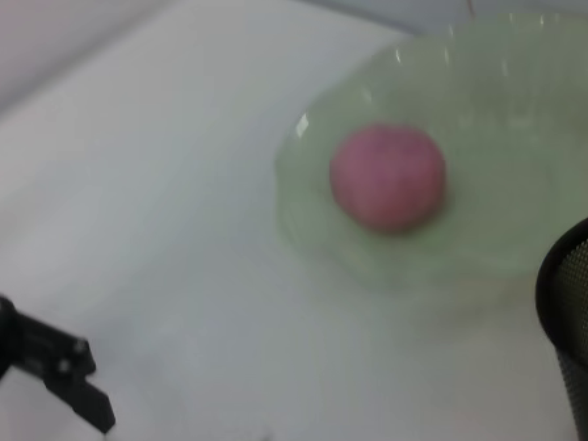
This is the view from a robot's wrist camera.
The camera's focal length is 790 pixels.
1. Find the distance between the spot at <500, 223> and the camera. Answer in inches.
17.6
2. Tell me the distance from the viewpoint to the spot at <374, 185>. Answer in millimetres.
439
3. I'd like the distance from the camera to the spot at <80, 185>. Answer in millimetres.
653
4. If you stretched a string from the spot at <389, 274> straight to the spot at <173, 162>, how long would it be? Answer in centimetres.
27.8
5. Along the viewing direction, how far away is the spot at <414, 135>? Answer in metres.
0.450
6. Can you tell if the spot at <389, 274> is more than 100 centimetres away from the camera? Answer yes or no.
No.
